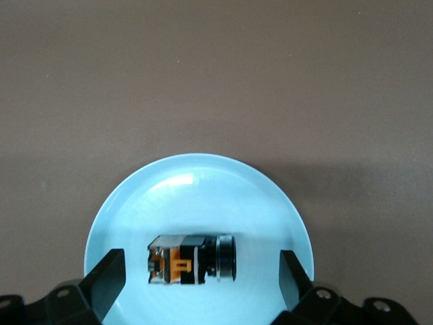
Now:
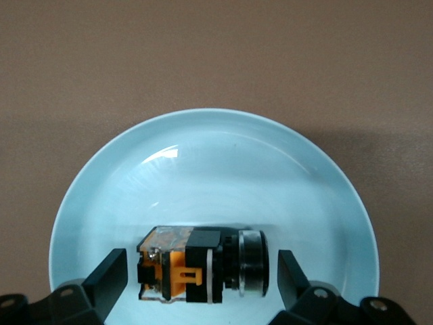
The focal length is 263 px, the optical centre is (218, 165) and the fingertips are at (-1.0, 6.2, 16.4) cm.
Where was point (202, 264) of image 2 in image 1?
[191, 257]
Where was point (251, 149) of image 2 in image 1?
[225, 179]
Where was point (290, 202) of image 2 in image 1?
[254, 216]
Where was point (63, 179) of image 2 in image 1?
[94, 202]
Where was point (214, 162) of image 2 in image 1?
[200, 189]
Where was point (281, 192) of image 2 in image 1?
[248, 209]
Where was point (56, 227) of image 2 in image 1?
[90, 237]
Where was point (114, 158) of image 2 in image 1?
[131, 187]
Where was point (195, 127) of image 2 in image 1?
[186, 165]
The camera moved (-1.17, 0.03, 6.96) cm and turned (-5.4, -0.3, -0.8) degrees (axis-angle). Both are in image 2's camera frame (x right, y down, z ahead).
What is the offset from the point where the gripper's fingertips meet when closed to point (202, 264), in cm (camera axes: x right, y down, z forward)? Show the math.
In image 1: (191, 257)
Lens distortion: small
With the camera's turn undone = (191, 257) rotated by (5.4, 0.3, 0.8) degrees = (192, 230)
Disparity in y = 230 - 264 = -34 px
Pixels from centre = 230 - 165 = 65 px
Depth = (focal length * move down - pixels from centre * move ahead) / disparity = (263 * 0.03 - 65 * 6.96) / (-34) = (7.89 - 452.4) / (-34) = -444.51 / (-34) = 13.1 cm
Right of the camera = (x - centre x) * depth / focal length = (202 - 218) * 13.1 / 263 = -0.8 cm
Down from the camera = (y - centre y) * depth / focal length = (264 - 165) * 13.1 / 263 = 4.9 cm
Offset = (right, down, depth) - fingertips = (-0.8, 4.9, 13.1) - (-1.0, 6.2, 16.4) = (0.2, -1.3, -3.3) cm
Would the fingertips close on that exact spot? maybe
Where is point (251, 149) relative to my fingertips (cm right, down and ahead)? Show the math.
In image 1: (225, 179)
Lens distortion: small
With the camera's turn undone = (225, 179) rotated by (5.4, 0.3, 0.8) degrees = (226, 154)
Disparity in x = 226 - 251 = -25 px
Pixels from centre = 226 - 218 = 8 px
Depth = (focal length * move right - pixels from centre * move ahead) / disparity = (263 * (-1.17) - 8 * 6.96) / (-25) = (-307.71 - 55.68) / (-25) = -363.39 / (-25) = 14.5 cm
Right of the camera = (x - centre x) * depth / focal length = (251 - 218) * 14.5 / 263 = 1.8 cm
Down from the camera = (y - centre y) * depth / focal length = (149 - 165) * 14.5 / 263 = -0.9 cm
Offset = (right, down, depth) - fingertips = (1.8, -0.9, 14.5) - (-1.0, 6.2, 16.4) = (2.8, -7.1, -1.9) cm
Would the fingertips close on that exact spot? no
